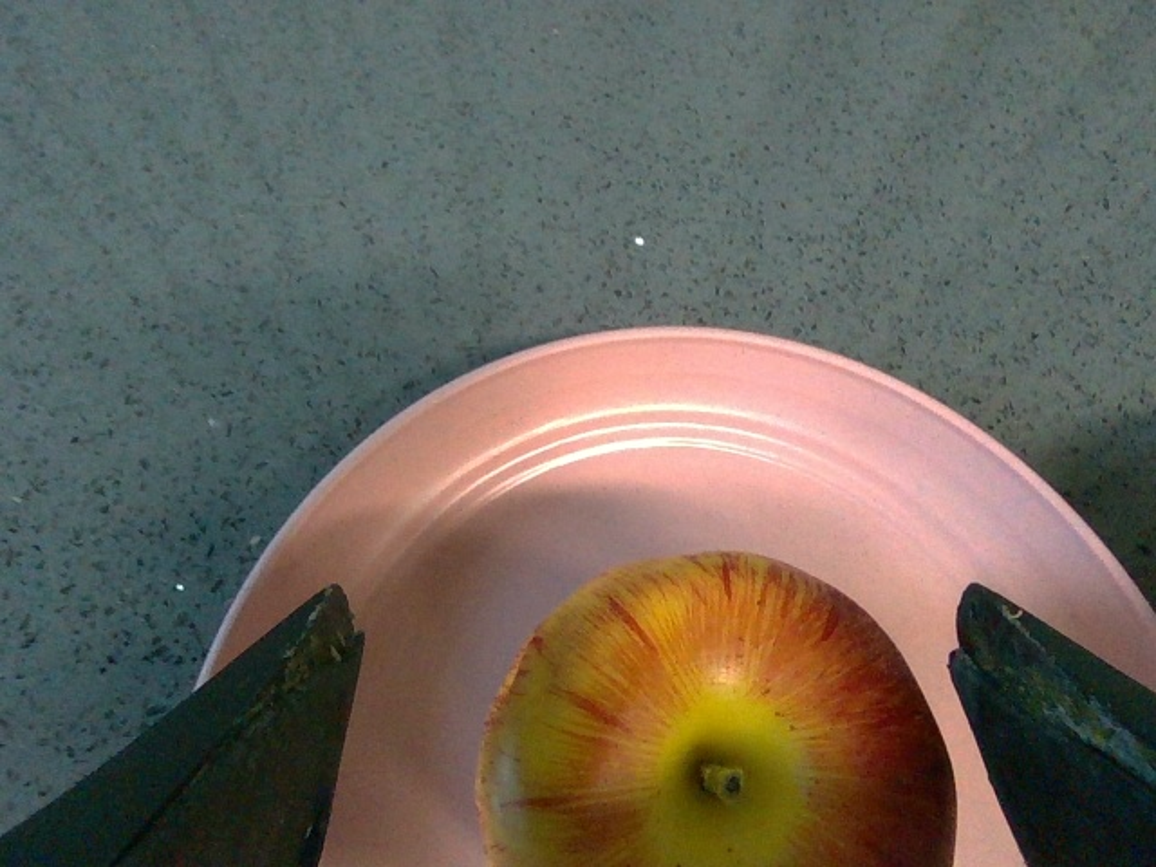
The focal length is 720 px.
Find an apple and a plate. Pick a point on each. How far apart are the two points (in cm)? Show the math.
Apple: at (723, 721), depth ≈ 10.0 cm
Plate: at (595, 434), depth ≈ 18.1 cm
Gap in the image plane ≈ 4.4 cm
Depth gap = 18.1 − 10.0 = 8.1 cm
Total distance = √(gap in the image plane² + depth gap²) = √(4.4² + 8.1²) = 9.2 cm
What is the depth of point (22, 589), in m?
0.174
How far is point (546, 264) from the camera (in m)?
0.226
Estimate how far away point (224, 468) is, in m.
0.191
